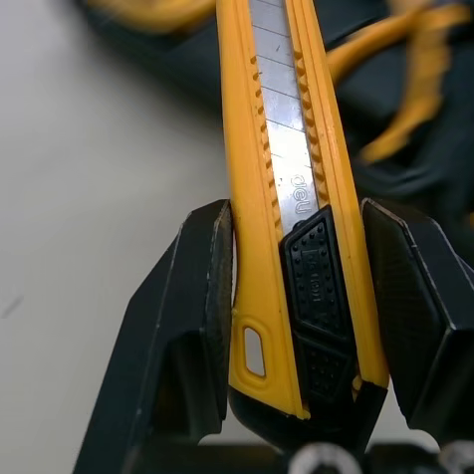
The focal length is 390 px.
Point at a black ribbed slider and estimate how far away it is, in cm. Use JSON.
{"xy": [311, 270], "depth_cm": 9.1}
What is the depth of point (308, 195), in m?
0.103
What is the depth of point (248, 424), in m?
0.086
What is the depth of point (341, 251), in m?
0.091
